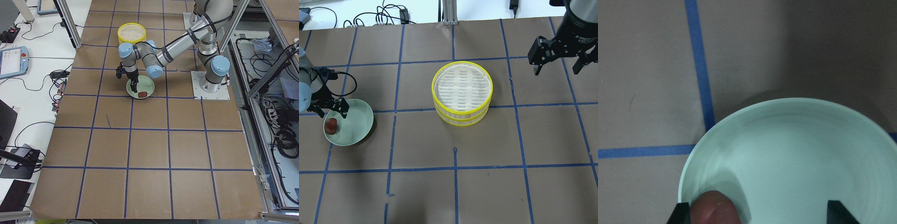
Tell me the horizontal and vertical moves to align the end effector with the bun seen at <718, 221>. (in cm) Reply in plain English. Approximately 2.8 centimetres left and 2.0 centimetres down.
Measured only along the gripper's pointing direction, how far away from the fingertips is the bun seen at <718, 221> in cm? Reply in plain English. I'd say 2.0 centimetres.
